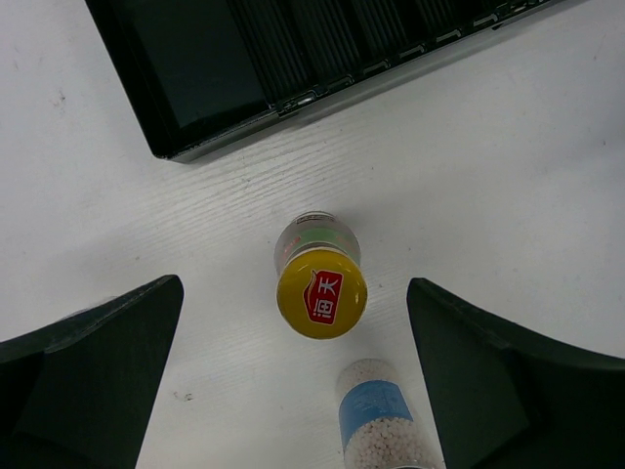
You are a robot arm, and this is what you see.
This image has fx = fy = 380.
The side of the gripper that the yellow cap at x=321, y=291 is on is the right.
